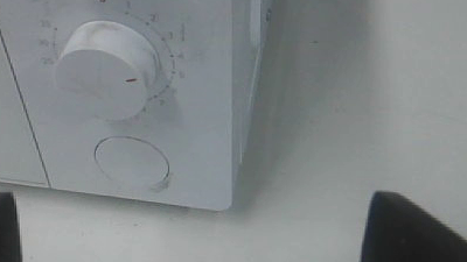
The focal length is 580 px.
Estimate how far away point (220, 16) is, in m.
0.21
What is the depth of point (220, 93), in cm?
23.2
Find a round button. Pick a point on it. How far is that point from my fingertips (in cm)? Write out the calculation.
Where the fingertips would meet: pixel (188, 234), depth ≈ 12.0 cm
Round button: pixel (132, 164), depth ≈ 27.3 cm
Ahead = object depth − fingertip depth = 27.3 − 12.0 = 15.3 cm
Right of the fingertips ≈ -2.6 cm
Down from the fingertips ≈ 0.7 cm
Total distance = √(ahead² + right² + down²) = √(15.3² + (-2.6)² + 0.7²) = 15.5 cm
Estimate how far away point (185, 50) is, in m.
0.22
